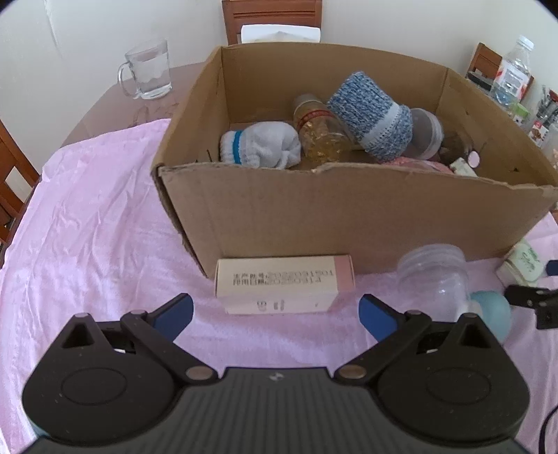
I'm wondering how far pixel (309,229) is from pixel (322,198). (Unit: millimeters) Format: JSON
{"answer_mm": 23}
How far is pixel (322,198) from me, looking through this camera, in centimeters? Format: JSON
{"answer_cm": 10.8}
